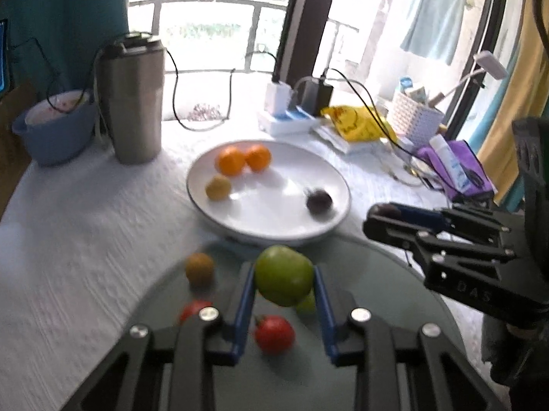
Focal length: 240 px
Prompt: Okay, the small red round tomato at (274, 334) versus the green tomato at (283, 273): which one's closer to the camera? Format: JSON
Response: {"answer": "green tomato"}

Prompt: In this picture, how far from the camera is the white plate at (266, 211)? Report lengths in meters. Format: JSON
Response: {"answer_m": 0.245}

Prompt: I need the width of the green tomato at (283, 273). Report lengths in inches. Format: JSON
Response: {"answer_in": 1.2}

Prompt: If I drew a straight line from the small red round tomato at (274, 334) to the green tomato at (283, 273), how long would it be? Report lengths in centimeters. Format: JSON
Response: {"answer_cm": 5.9}

